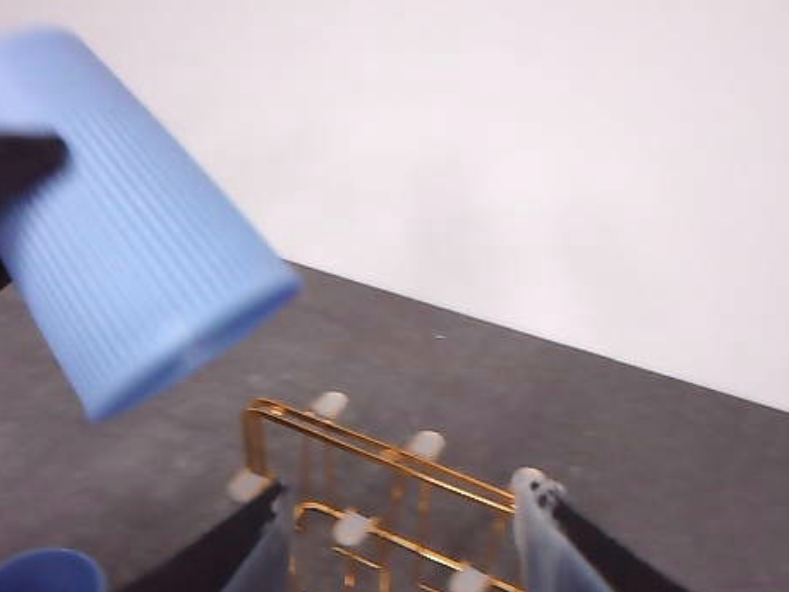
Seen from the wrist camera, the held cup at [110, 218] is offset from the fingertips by 0.088 metres to the left.
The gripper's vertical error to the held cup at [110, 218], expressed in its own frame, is 0.028 metres up.
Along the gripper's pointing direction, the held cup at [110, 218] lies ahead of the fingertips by 0.115 metres.
